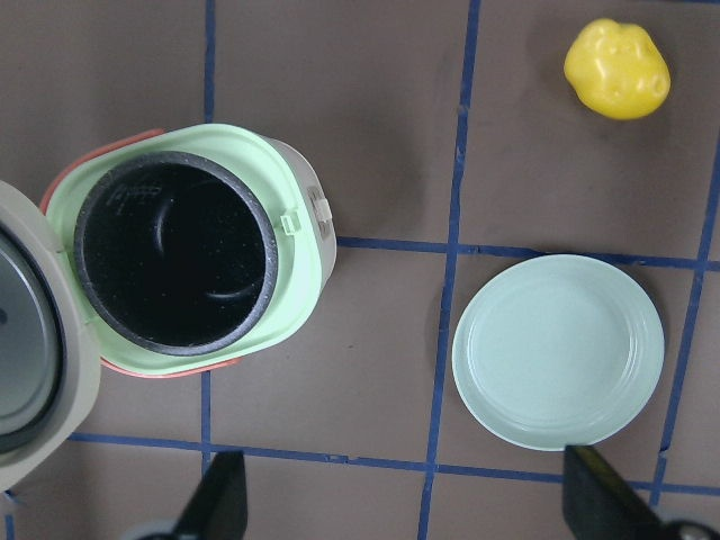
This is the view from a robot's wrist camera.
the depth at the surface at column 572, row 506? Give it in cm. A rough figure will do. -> 14 centimetres from the camera.
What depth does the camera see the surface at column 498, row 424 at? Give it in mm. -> That's 535 millimetres.
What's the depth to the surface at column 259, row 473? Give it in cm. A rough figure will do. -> 58 centimetres.
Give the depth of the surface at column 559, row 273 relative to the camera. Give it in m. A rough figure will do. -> 0.50 metres.
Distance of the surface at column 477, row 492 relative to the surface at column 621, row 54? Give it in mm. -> Just about 453 millimetres.
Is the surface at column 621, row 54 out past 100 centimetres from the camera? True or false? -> false
